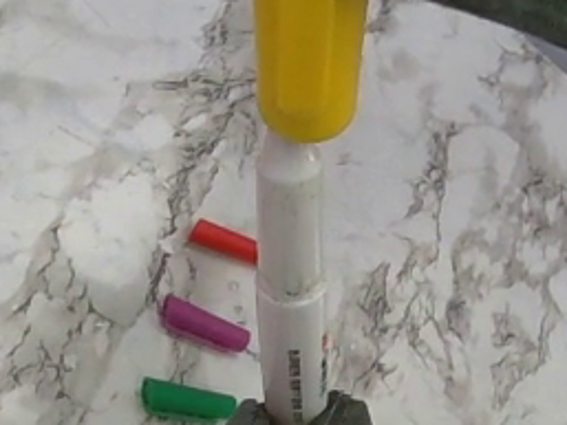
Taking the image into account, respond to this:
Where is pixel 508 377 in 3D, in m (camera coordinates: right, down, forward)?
(0.128, 0.094, 0.478)

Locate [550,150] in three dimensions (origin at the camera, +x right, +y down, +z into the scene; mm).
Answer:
(192, -44, 619)

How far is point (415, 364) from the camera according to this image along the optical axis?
0.448 m

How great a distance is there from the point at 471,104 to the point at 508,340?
181mm

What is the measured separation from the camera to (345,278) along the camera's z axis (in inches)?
17.90

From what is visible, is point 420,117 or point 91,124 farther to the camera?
point 420,117

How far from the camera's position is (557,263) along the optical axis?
556 mm

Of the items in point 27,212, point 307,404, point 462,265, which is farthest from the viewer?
point 462,265

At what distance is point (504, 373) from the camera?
0.477m

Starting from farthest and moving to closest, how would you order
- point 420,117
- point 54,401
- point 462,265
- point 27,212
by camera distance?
point 420,117, point 462,265, point 27,212, point 54,401

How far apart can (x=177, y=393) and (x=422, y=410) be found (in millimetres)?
140

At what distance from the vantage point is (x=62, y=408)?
342 millimetres

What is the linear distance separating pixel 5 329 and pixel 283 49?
11.57 inches

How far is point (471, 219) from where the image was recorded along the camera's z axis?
53.4 centimetres

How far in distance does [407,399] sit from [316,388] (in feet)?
1.051

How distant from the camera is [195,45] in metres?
0.489

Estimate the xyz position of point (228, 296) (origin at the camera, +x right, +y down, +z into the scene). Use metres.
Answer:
(-0.026, 0.040, 0.411)

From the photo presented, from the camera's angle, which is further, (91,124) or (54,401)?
(91,124)

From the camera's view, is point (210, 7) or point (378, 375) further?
point (210, 7)

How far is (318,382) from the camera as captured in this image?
125mm

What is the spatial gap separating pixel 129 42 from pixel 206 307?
0.497 ft

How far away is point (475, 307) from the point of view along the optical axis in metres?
0.494

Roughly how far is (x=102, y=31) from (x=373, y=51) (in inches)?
7.36
